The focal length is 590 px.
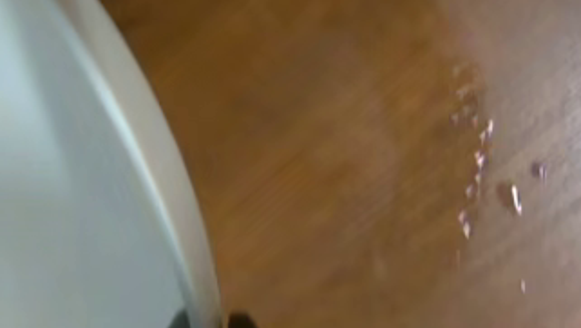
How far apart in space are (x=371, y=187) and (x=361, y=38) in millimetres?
53

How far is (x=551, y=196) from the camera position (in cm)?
21.9

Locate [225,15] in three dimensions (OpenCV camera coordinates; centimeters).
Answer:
(-2.3, -5.3, 20.5)

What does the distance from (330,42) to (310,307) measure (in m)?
0.100

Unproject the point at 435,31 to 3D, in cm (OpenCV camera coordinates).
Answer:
(4.9, -4.5, 20.6)

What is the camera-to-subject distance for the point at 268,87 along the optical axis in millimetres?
211

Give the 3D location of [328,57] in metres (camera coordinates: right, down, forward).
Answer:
(0.013, -0.038, 0.208)

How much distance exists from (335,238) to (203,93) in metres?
0.072

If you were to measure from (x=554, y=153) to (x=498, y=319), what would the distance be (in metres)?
0.064

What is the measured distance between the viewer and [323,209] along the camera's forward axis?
0.725 ft

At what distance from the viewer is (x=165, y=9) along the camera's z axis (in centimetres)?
20.4

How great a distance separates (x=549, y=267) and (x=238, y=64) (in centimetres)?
13.3

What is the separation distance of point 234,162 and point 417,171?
0.065 metres

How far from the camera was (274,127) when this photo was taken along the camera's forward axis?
0.214 m

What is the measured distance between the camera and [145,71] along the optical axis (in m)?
0.209

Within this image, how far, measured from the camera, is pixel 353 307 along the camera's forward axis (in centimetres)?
23.0

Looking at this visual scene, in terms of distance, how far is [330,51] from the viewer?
0.681ft

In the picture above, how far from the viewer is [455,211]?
0.724 feet
